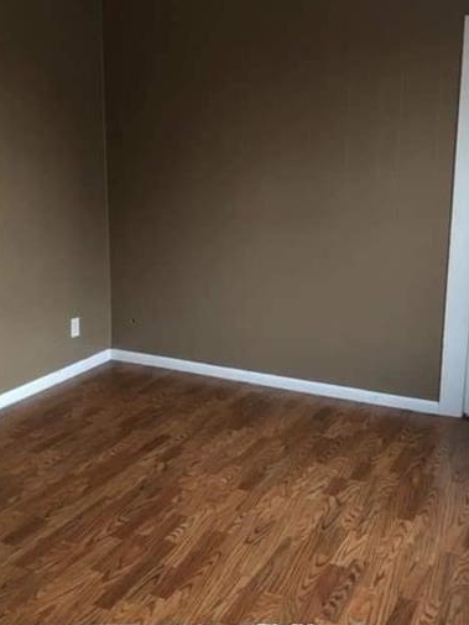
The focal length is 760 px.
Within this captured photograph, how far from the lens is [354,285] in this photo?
4439mm

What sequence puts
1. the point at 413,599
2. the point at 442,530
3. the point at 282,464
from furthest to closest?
the point at 282,464 → the point at 442,530 → the point at 413,599

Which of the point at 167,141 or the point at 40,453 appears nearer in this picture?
the point at 40,453

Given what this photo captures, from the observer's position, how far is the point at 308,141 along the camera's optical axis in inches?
172

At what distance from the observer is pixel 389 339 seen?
14.5ft

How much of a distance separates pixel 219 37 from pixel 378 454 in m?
2.58

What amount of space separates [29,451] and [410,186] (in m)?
2.47

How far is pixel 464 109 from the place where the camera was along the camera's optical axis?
3976mm

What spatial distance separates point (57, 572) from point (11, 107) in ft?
8.57

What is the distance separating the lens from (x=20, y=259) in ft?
14.4

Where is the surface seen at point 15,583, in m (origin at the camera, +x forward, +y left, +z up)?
(2.66, 0.78, -0.96)

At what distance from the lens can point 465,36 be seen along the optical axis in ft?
12.8

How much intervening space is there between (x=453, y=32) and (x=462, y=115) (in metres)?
0.43

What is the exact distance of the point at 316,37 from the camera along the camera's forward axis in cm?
425

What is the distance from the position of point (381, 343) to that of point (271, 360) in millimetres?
720

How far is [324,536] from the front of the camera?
3.05 m

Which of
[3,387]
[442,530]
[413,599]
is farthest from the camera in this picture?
[3,387]

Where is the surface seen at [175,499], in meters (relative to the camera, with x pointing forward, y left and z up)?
(3.31, 0.26, -0.82)

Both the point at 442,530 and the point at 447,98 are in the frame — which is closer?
the point at 442,530

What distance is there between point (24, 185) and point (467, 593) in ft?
10.3

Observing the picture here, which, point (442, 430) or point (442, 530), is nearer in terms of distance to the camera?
point (442, 530)

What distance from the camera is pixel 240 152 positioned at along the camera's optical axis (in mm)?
4567

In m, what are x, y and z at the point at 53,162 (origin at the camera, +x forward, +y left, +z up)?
(4.54, 1.10, 0.91)
